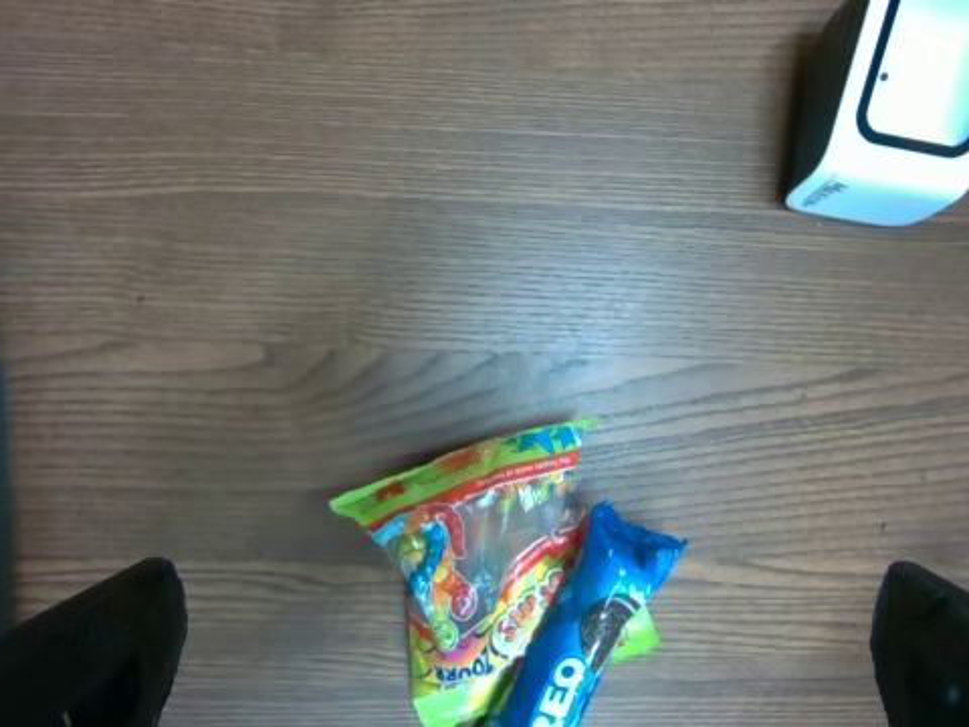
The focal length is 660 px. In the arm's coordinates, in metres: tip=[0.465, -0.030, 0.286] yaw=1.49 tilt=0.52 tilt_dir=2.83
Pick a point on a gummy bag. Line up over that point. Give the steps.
Gummy bag: at (473, 517)
Going straight down, the gripper lands at: (457, 452)
Offset right in the picture ≈ 0.009 m
Offset up in the picture ≈ -0.031 m
Picture right, in the arm's axes = (cos(yaw), sin(yaw)) = (cos(1.49), sin(1.49)) = (0.081, 0.997)
Picture up, in the arm's axes = (-sin(yaw), cos(yaw)) = (-0.997, 0.081)
Move = offset right · picture right + offset up · picture up = 0.009 · (0.081, 0.997) + (-0.031) · (-0.997, 0.081) = (0.032, 0.006) m
New position = tip + move = (0.465, -0.030) + (0.032, 0.006) = (0.497, -0.024) m
Distance to move = √(0.032² + 0.006²) = 0.033 m
Lined up to begin with (within 0.02 m)? 0.033 ≥ 0.02, so no
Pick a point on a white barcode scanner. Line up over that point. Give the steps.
White barcode scanner: at (917, 57)
Going straight down, the gripper lands at: (457, 452)
Offset right in the picture ≈ 0.235 m
Offset up in the picture ≈ 0.208 m
Picture right, in the arm's axes = (cos(yaw), sin(yaw)) = (cos(1.49), sin(1.49)) = (0.081, 0.997)
Picture up, in the arm's axes = (-sin(yaw), cos(yaw)) = (-0.997, 0.081)
Move = offset right · picture right + offset up · picture up = 0.235 · (0.081, 0.997) + 0.208 · (-0.997, 0.081) = (-0.188, 0.251) m
New position = tip + move = (0.465, -0.030) + (-0.188, 0.251) = (0.277, 0.221) m
Distance to move = √((-0.188)² + 0.251²) = 0.314 m
Lined up to begin with (within 0.02 m)? 0.314 ≥ 0.02, so no
